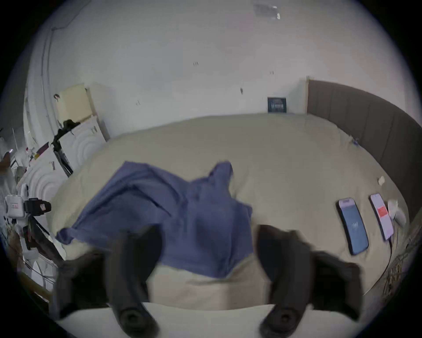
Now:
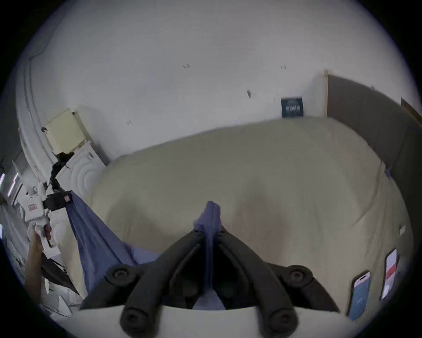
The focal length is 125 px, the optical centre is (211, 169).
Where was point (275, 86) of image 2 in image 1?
[263, 87]
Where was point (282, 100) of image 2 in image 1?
[268, 98]
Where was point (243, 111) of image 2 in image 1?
[235, 104]
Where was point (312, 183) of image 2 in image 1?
[282, 140]
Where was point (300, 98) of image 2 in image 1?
[284, 98]
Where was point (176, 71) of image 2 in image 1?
[186, 66]
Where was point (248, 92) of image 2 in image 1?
[240, 89]
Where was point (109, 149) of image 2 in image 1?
[112, 127]
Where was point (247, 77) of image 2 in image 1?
[242, 77]
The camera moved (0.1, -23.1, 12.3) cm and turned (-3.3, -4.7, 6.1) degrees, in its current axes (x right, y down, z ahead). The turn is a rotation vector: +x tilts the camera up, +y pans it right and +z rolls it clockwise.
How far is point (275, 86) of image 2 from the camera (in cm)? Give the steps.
Same point in image 1: (263, 87)
Lens distortion: too large to triangulate
Estimated depth ≈ 63.7 cm
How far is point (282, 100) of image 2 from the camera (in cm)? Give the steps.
Same point in image 1: (268, 98)
Lens distortion: too large to triangulate
Estimated depth ≈ 68.6 cm
